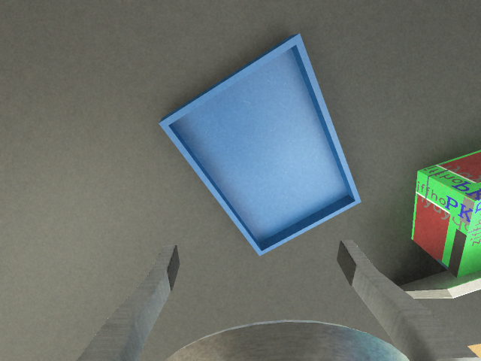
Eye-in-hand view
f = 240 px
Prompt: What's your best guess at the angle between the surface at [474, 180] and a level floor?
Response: 90°

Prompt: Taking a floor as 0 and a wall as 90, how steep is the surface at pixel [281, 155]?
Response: 0°

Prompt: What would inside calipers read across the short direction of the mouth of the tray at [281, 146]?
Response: 0.09 m

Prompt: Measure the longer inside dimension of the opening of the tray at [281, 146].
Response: 0.13 m

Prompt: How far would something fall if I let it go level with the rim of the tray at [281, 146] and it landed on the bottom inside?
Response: 0.01 m

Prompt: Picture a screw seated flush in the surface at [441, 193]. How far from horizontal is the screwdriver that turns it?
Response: 0°

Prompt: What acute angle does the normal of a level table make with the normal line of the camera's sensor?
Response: 29°

